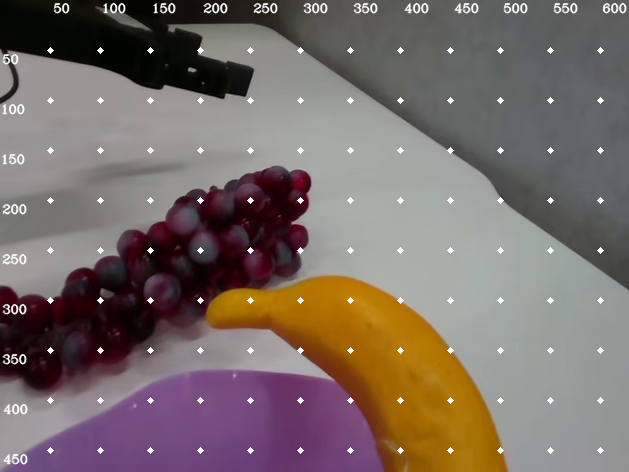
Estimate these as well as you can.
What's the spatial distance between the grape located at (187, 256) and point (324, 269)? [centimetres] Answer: Going straight from the grape located at (187, 256) to point (324, 269) covers 12.0 centimetres.
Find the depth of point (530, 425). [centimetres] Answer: The camera is separated from point (530, 425) by 35.5 centimetres.
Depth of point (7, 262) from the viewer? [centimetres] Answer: The camera sees point (7, 262) at a depth of 35.9 centimetres.
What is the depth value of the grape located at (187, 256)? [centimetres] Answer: The image puts the grape located at (187, 256) at a depth of 33.6 centimetres.
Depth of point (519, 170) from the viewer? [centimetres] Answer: From the look of it, point (519, 170) is 58.6 centimetres from the camera.
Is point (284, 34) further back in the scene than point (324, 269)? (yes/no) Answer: yes
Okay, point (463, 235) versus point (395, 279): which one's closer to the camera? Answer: Of the two, point (463, 235) and point (395, 279), the one nearest the camera is point (395, 279).
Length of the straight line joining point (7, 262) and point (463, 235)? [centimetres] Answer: The vector from point (7, 262) to point (463, 235) has a length of 34.3 centimetres.
